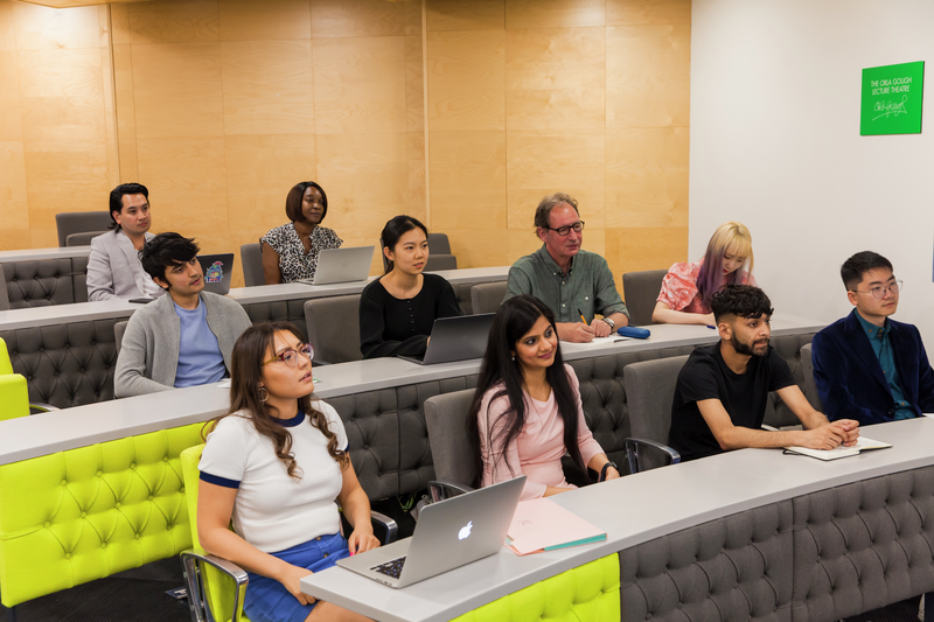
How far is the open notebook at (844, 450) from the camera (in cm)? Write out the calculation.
Edges: (785, 453), (877, 440)
True size ≈ 26.7 cm
Apparent size = √((877 − 785)² + (453 − 440)²) = 93 px
Focal length ≈ 840 px
Distance = focal length × true size ÷ apparent size = 840 × 26.7 ÷ 93 = 241.2 cm
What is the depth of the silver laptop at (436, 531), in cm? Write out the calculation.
Edges: (337, 563), (519, 496)
True size ≈ 39.6 cm
Apparent size = √((519 − 337)² + (563 − 496)²) = 194 px
Distance = focal length × true size ÷ apparent size = 840 × 39.6 ÷ 194 = 171.5 cm
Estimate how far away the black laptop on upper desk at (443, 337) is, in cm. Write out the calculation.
Edges: (397, 355), (486, 344)
True size ≈ 33.9 cm
Apparent size = √((486 − 397)² + (355 − 344)²) = 90 px
Distance = focal length × true size ÷ apparent size = 840 × 33.9 ÷ 90 = 316.4 cm
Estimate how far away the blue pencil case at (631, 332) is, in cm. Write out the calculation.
Edges: (617, 330), (650, 334)
True size ≈ 14.0 cm
Apparent size = √((650 − 617)² + (334 − 330)²) = 33 px
Distance = focal length × true size ÷ apparent size = 840 × 14.0 ÷ 33 = 356.4 cm
